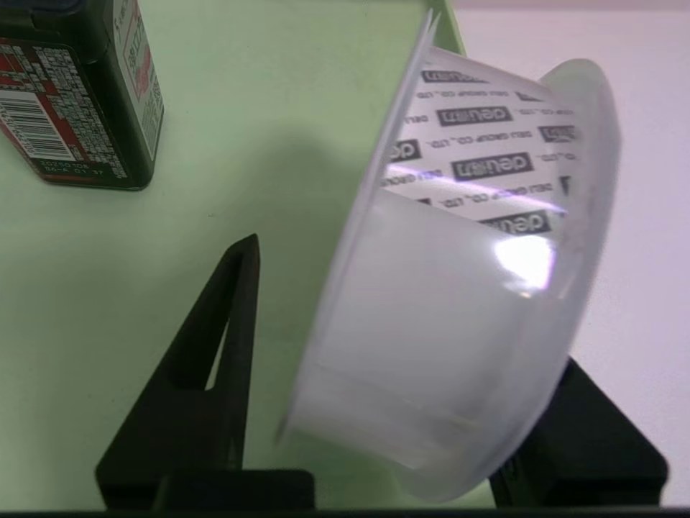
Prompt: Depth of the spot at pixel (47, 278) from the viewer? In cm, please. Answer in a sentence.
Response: The spot at pixel (47, 278) has a depth from the camera of 15 cm.

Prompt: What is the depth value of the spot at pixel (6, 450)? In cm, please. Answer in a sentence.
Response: The range from the camera to the spot at pixel (6, 450) is 13 cm.

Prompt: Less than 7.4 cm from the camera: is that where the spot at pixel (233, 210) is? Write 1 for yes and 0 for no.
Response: 0

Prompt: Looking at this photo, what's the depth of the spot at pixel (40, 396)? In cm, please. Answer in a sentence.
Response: The range from the camera to the spot at pixel (40, 396) is 14 cm.

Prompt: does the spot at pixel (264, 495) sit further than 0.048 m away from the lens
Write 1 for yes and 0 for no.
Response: 1

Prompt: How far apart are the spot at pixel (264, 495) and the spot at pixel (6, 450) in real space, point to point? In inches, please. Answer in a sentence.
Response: Measured point to point, the spot at pixel (264, 495) and the spot at pixel (6, 450) are 4 in apart.

